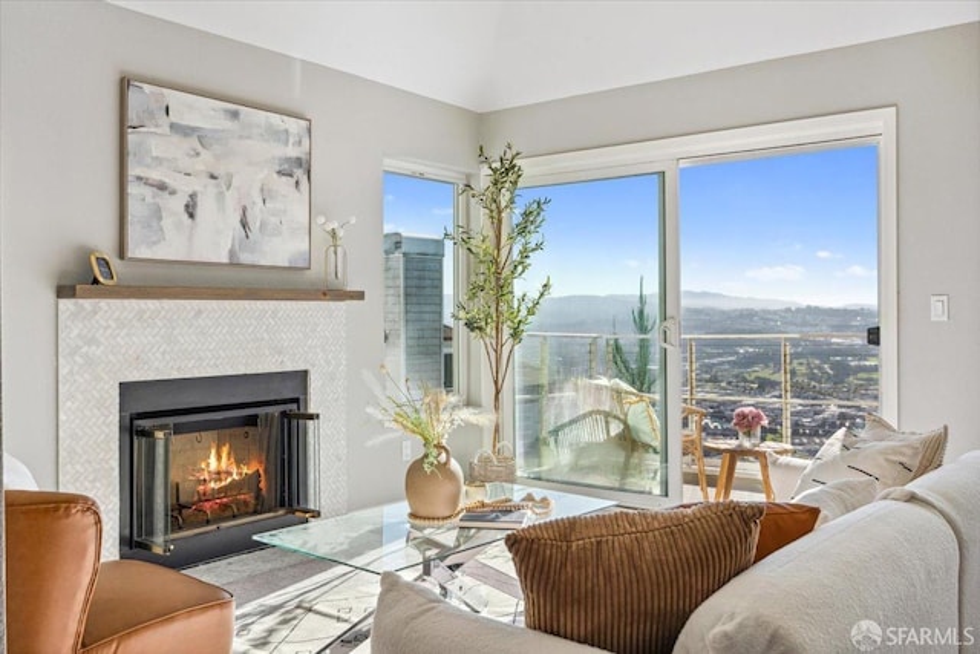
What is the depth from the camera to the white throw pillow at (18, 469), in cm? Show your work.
Opposite edges: (5, 451), (5, 490)
Real size across the view ~ 11.7 cm
Apparent size = 490 - 451 = 39 px
Focal length ~ 810 px
Depth = focal length * real size / apparent size = 810 * 11.7 / 39 = 243.0 cm
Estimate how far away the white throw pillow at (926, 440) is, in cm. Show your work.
Opposite edges: (860, 436), (946, 449)
Real size across the view ~ 24.1 cm
Apparent size = sqrt((946 - 860)**2 + (449 - 436)**2) = 87 px
Depth = focal length * real size / apparent size = 810 * 24.1 / 87 = 224.4 cm
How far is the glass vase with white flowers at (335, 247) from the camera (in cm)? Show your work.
Opposite edges: (336, 220), (332, 289)
Real size across the view ~ 37.0 cm
Apparent size = sqrt((336 - 332)**2 + (289 - 220)**2) = 69 px
Depth = focal length * real size / apparent size = 810 * 37.0 / 69 = 434.3 cm
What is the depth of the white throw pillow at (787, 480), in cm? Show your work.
Opposite edges: (786, 455), (786, 502)
Real size across the view ~ 23.7 cm
Apparent size = 502 - 455 = 47 px
Depth = focal length * real size / apparent size = 810 * 23.7 / 47 = 408.4 cm
